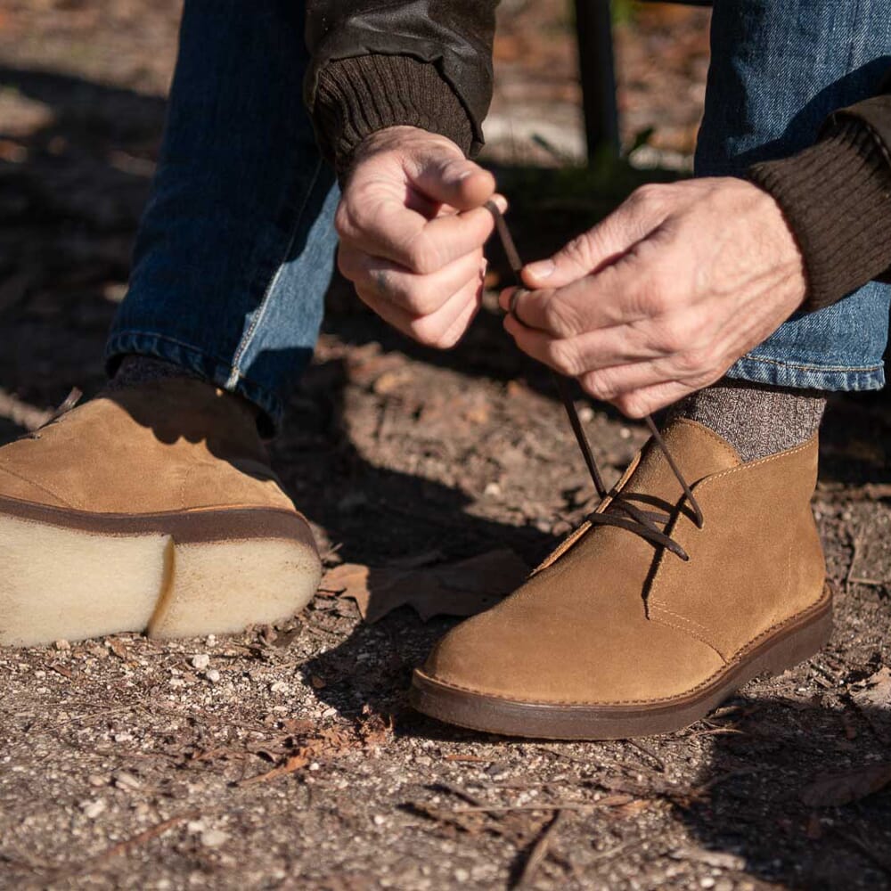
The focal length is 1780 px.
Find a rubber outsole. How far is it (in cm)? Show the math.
Position in the image: (626, 715)
Opposite edges: (416, 708), (826, 641)
Apparent size = √((826 - 416)² + (708 - 641)²) = 415 px
Real size ≈ 25.0 cm
Depth = focal length · real size / apparent size = 1780 · 25.0 / 415 = 107.2 cm
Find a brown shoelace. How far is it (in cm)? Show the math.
Position in the image: (619, 501)
Opposite edges: (486, 204), (683, 559)
Apparent size = √((683 - 486)² + (559 - 204)²) = 406 px
Real size ≈ 25.9 cm
Depth = focal length · real size / apparent size = 1780 · 25.9 / 406 = 113.6 cm
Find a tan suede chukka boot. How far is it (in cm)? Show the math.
Position in the image: (647, 606)
Opposite edges: (444, 720), (811, 513)
Apparent size = √((811 - 444)² + (720 - 513)²) = 421 px
Real size ≈ 26.4 cm
Depth = focal length · real size / apparent size = 1780 · 26.4 / 421 = 111.6 cm
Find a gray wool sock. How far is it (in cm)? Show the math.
Position in the image: (754, 415)
Opposite edges: (670, 408), (820, 420)
Apparent size = √((820 - 670)² + (420 - 408)²) = 150 px
Real size ≈ 9.7 cm
Depth = focal length · real size / apparent size = 1780 · 9.7 / 150 = 115.1 cm
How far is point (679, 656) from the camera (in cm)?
109.9
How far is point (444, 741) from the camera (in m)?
1.086
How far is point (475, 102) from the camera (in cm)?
114.5
